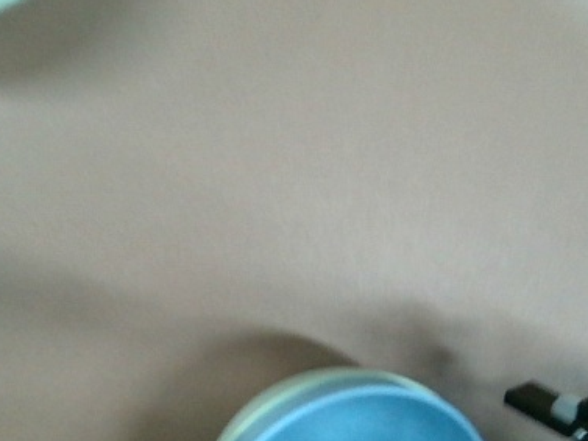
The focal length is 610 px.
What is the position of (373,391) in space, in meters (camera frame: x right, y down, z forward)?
(0.033, 0.072, 0.248)

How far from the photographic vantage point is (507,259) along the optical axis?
32.5 cm

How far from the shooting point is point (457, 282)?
31.9 centimetres

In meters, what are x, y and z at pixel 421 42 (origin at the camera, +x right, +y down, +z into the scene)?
(0.063, -0.087, 0.306)

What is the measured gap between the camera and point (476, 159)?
0.317 metres

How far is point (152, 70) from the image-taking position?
10.76 inches

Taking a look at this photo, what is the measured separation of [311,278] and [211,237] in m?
0.053

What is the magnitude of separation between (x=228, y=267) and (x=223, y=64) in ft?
0.304

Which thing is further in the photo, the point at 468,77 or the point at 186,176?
the point at 468,77

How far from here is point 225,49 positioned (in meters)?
0.281

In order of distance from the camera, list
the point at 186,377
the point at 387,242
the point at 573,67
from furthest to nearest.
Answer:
the point at 573,67 > the point at 387,242 > the point at 186,377

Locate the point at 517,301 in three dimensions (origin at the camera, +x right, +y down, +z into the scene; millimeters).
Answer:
(123, 45, 329)

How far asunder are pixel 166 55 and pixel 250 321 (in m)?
0.128

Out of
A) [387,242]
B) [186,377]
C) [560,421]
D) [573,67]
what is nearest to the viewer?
[560,421]

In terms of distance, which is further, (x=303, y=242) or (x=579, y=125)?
(x=579, y=125)

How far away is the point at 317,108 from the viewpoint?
0.966 ft

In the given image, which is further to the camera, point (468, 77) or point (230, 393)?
point (468, 77)

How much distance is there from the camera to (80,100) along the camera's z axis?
0.267 metres

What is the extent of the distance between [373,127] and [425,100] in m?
0.031

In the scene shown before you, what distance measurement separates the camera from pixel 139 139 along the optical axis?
27.4 cm

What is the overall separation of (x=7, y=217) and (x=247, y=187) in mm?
105

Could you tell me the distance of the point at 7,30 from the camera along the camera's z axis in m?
0.257

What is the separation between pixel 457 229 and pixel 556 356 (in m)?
0.099
